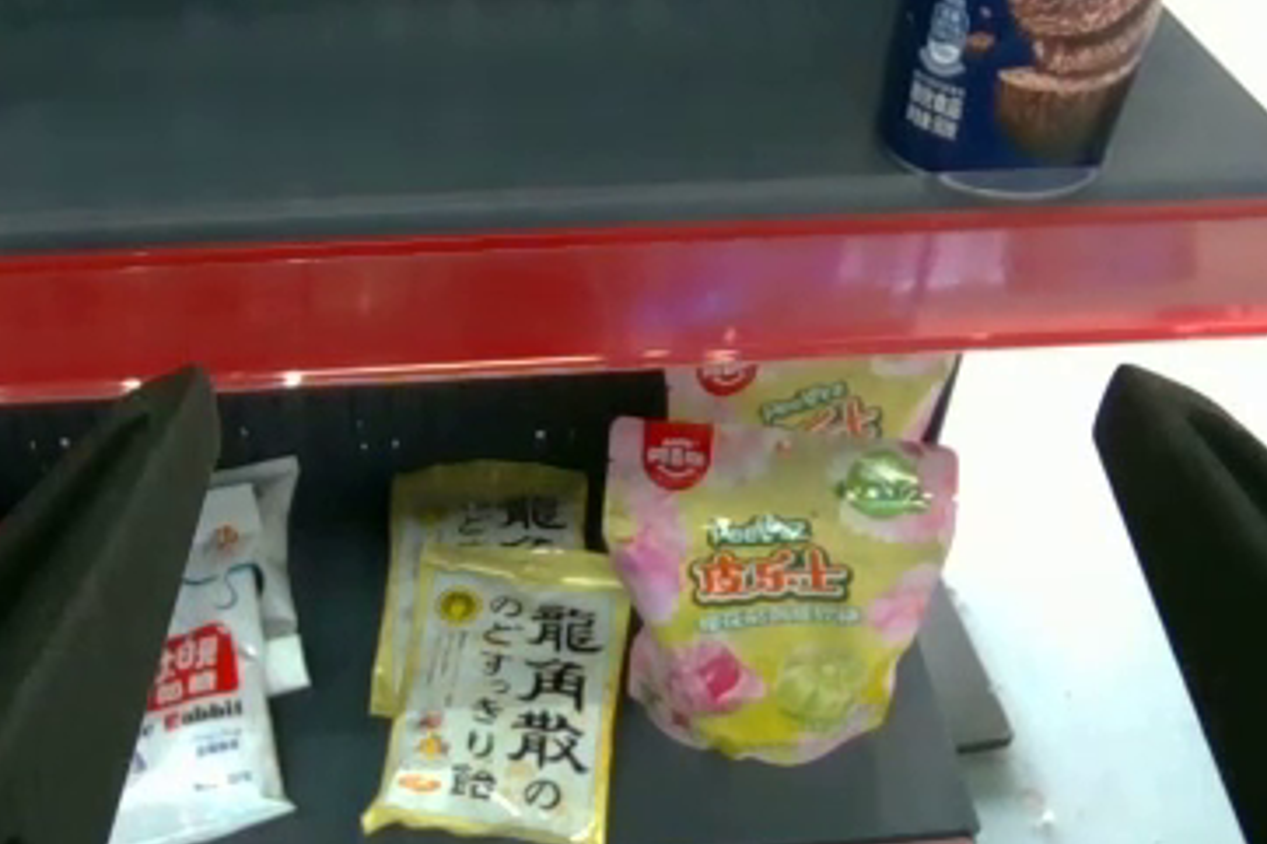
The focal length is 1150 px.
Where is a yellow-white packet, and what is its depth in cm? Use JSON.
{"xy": [502, 740], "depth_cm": 66.6}
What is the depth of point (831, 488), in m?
0.58
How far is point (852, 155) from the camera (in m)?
0.34
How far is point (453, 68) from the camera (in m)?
0.38
